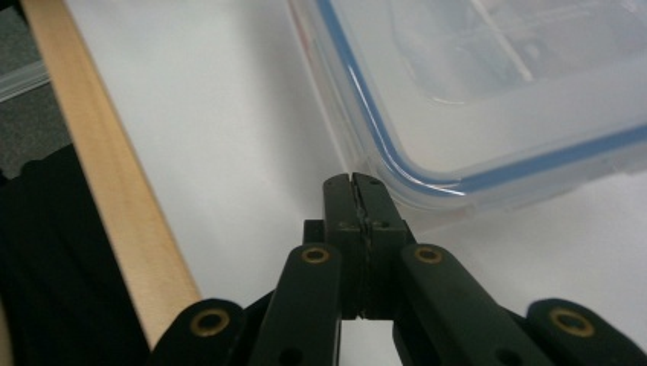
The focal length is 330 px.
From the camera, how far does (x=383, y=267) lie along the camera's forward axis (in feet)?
0.258

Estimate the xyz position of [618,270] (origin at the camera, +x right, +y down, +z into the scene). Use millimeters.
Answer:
(130, 39, 145)

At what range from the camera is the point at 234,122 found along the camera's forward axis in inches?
6.97

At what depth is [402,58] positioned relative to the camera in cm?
19.7

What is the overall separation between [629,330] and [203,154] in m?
0.205

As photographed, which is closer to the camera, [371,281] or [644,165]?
[371,281]

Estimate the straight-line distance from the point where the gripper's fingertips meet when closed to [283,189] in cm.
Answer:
5.7

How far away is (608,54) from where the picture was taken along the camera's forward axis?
0.644 ft

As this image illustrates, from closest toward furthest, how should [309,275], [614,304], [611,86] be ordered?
[309,275]
[614,304]
[611,86]

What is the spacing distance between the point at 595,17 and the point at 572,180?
0.405ft

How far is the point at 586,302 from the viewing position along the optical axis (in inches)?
5.52

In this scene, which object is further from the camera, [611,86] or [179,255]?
[611,86]

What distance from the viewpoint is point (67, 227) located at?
0.256m

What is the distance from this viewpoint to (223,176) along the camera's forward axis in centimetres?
16.5

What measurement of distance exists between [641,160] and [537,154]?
0.171ft

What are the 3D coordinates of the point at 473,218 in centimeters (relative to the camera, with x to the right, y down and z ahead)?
(7.0, 1.7, 15.3)

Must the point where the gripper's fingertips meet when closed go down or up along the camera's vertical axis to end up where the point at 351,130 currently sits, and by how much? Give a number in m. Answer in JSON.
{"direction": "up", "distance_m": 0.033}

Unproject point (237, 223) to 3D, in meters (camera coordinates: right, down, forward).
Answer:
(-0.040, 0.019, 0.156)

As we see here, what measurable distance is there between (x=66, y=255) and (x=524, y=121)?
32.4 centimetres

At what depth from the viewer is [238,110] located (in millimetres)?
180

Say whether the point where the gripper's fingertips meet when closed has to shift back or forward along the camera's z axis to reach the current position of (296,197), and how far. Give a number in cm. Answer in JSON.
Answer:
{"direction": "forward", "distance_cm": 4.8}

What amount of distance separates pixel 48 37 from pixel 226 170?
0.159 m

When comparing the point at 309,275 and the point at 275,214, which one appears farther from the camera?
the point at 275,214

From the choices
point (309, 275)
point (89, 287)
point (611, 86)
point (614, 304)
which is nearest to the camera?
point (309, 275)

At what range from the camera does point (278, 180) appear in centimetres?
16.4

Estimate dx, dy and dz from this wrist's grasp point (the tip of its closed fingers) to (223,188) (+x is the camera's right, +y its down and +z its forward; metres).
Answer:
(-0.058, -0.004, 0.051)

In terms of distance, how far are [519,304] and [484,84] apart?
0.391 ft
